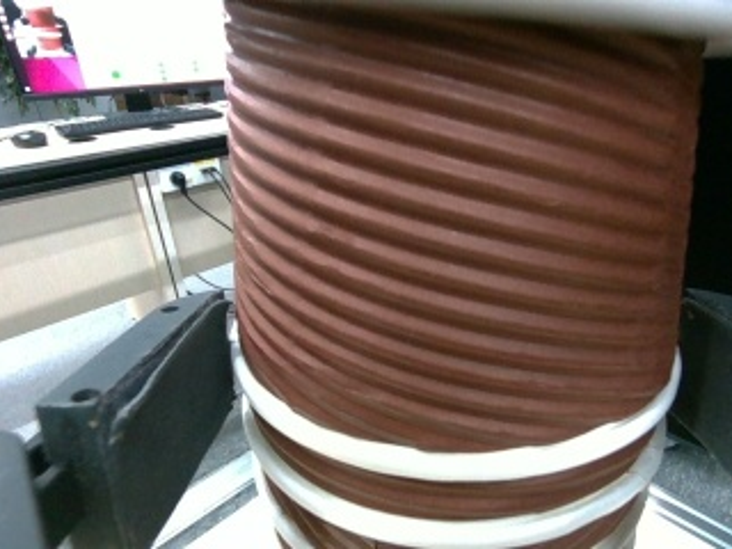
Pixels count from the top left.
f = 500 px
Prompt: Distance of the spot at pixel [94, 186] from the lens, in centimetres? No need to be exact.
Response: About 130 centimetres

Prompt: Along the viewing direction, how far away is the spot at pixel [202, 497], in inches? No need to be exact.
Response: About 16 inches

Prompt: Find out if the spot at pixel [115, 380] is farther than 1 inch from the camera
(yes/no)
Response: Yes

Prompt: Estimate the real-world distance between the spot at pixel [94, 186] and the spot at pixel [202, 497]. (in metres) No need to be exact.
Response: About 1.11 metres

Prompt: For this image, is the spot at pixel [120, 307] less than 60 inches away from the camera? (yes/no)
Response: No

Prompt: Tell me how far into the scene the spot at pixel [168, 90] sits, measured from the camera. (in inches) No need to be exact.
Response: About 63 inches

